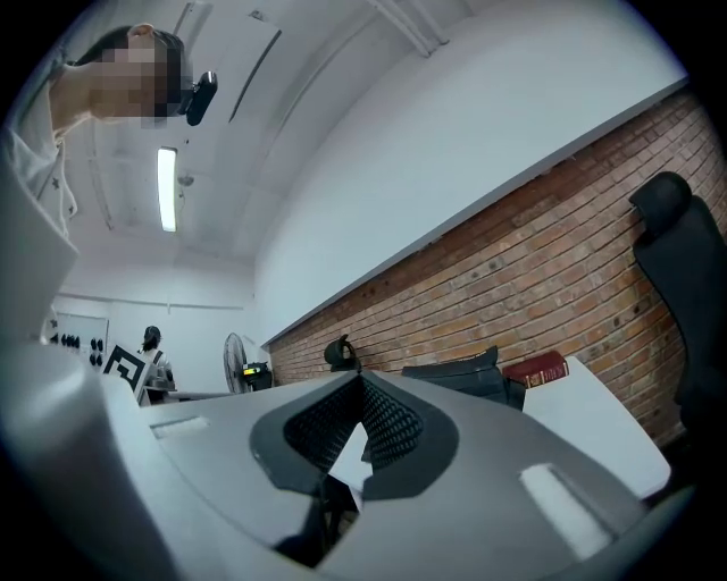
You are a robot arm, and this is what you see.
Q: Which is closer: the spot at pixel (439,153), the spot at pixel (274,369)?
A: the spot at pixel (274,369) B: the spot at pixel (439,153)
A: B: the spot at pixel (439,153)
Q: What's the z-distance of the spot at pixel (470,270) from the camera?
A: 677 mm B: 366 mm
A: A: 677 mm
Q: Q: distance between the spot at pixel (274,369) and the spot at pixel (439,153)?
A: 3082 mm B: 1416 mm
A: A: 3082 mm
Q: depth from camera for the spot at pixel (289,196)
A: 1946 mm B: 3149 mm C: 743 mm D: 1203 mm
A: A: 1946 mm
Q: Please tell me the depth of the spot at pixel (443,394) as seen from the camera.
A: 214 mm B: 125 mm C: 72 mm
A: C: 72 mm
Q: Where along the depth axis is the spot at pixel (278,221), counting from the camera?
A: 2118 mm B: 8346 mm C: 1067 mm D: 4205 mm
A: A: 2118 mm
